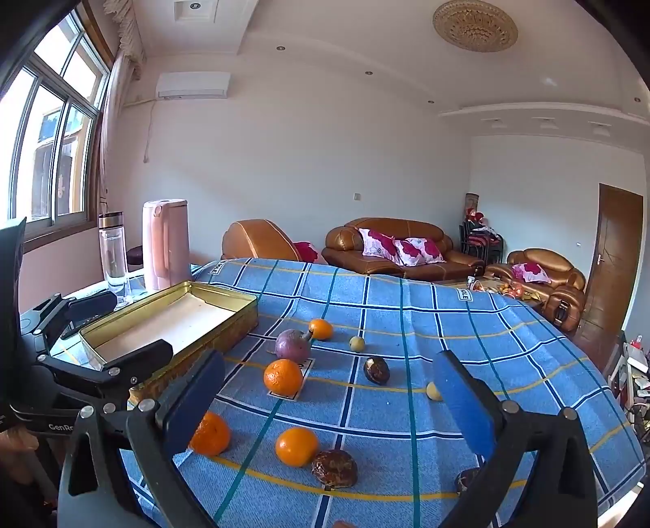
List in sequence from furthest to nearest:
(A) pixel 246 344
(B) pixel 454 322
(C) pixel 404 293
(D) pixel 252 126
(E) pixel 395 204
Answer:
1. (E) pixel 395 204
2. (D) pixel 252 126
3. (C) pixel 404 293
4. (B) pixel 454 322
5. (A) pixel 246 344

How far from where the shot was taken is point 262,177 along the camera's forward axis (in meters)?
2.456

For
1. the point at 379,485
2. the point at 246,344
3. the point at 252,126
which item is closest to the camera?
the point at 379,485

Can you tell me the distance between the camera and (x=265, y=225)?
63.41 inches

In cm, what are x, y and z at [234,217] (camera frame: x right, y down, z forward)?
(-99.4, -65.9, 246.1)

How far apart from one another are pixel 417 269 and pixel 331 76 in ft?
8.535

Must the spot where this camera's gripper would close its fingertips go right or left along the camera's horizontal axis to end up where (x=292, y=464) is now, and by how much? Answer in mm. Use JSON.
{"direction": "left", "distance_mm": 32}

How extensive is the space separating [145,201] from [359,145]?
2.594 meters

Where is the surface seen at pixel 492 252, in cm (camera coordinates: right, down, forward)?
(261.0, -43.8, 332.1)

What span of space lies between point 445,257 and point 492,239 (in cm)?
100.6

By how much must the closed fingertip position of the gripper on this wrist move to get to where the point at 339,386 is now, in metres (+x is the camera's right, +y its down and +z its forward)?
(0.014, 0.100, 0.170)

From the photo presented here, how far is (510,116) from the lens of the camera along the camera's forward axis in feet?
7.746

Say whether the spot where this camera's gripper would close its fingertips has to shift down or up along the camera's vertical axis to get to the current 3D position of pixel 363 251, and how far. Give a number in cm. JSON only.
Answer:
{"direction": "up", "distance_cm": 33.4}

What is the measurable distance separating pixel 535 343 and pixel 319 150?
2867 millimetres

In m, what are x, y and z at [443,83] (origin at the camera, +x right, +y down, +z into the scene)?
(1.529, -2.608, 2.276)

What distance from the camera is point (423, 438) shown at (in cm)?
21.1

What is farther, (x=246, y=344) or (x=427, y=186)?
(x=427, y=186)

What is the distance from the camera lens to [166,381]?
225mm

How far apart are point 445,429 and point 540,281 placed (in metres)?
3.314

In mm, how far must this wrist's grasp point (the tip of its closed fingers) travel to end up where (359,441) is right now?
157

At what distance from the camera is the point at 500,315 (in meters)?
0.445

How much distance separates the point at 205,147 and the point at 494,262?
14.180ft

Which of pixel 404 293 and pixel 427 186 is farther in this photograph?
pixel 427 186

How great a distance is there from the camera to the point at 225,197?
235.0 centimetres

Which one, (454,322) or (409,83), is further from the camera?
(409,83)

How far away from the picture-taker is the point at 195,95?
1763 mm

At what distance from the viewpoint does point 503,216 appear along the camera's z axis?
11.146 feet
